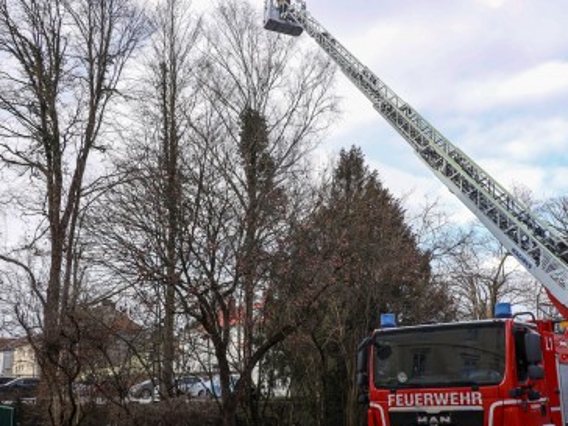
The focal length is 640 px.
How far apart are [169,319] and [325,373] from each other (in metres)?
4.67

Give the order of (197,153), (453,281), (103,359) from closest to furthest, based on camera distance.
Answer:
(103,359) < (197,153) < (453,281)

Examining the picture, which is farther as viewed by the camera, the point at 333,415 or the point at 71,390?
the point at 333,415

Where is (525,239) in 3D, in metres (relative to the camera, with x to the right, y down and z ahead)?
(7.02, 0.78, 18.50)

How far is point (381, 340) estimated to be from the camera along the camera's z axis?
31.0 ft

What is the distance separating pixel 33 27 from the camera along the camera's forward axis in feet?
75.0

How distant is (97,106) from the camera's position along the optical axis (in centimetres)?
2331

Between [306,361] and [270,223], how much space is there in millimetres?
4348

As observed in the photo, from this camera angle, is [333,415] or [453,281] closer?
[333,415]

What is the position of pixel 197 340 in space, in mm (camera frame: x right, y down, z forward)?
(-2103, 3123, 15569)

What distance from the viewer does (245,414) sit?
16.8 metres

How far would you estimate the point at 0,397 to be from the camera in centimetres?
2397

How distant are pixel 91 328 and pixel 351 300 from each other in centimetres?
651

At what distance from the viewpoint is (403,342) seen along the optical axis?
9174mm

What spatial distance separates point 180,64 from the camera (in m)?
20.7

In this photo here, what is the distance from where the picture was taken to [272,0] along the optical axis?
2949 cm

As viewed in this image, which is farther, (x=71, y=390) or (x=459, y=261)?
(x=459, y=261)

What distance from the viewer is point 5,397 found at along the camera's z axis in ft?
87.3

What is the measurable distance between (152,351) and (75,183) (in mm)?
9386

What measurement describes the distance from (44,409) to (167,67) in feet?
34.9

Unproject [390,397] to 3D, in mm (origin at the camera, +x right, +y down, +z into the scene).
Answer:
(1514, 2605, 8899)

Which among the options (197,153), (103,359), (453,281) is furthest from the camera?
(453,281)

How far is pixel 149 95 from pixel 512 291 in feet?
70.4
